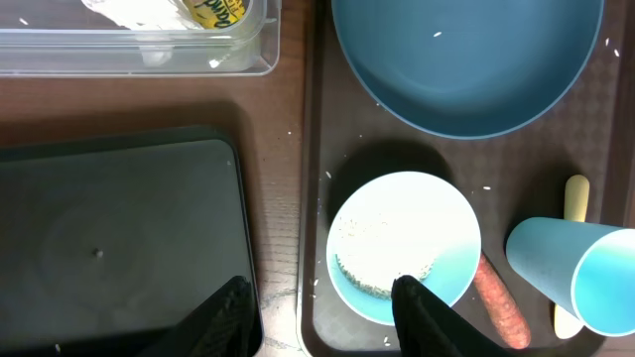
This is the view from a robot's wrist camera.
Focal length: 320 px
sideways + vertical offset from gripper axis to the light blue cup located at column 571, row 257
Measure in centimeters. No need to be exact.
It's 17 cm right and 7 cm down in the gripper's frame.
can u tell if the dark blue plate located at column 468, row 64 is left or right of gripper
Easy: right.
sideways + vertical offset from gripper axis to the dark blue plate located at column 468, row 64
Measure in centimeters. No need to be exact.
Shift 13 cm right and 4 cm up.
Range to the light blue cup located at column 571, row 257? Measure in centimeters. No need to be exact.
About 22 cm.
